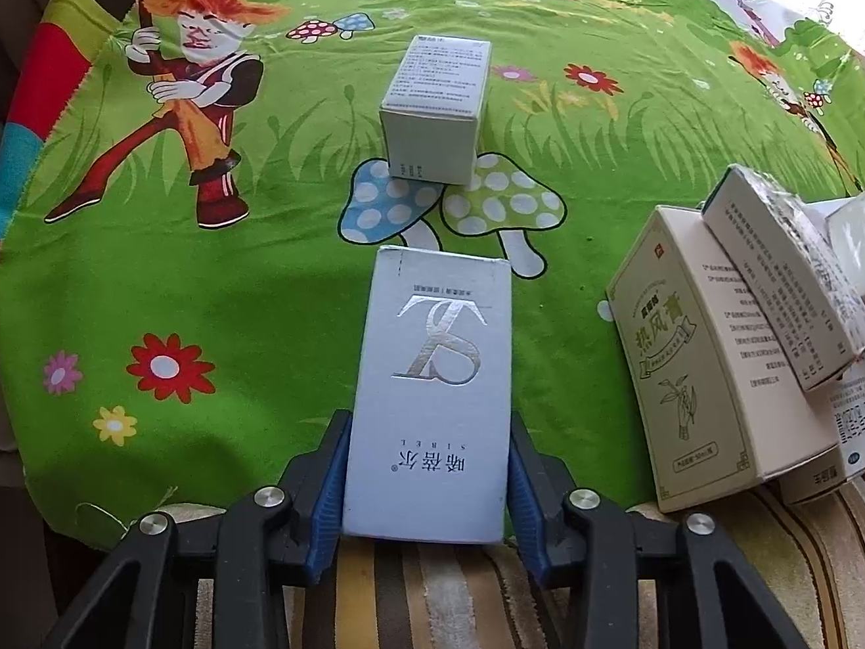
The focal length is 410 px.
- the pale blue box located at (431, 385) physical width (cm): 4.1
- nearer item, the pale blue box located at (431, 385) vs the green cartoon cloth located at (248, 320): pale blue box
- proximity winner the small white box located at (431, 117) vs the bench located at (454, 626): bench
